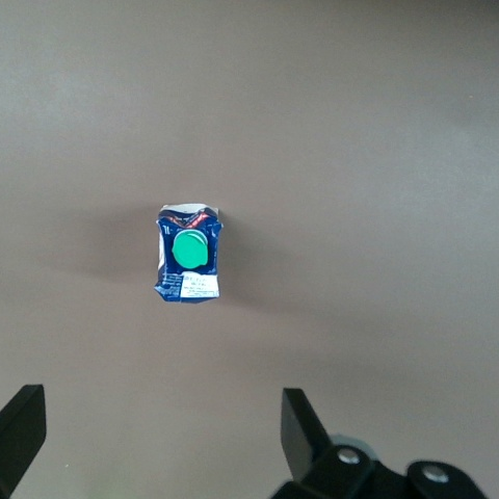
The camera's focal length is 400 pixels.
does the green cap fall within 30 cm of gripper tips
Yes.
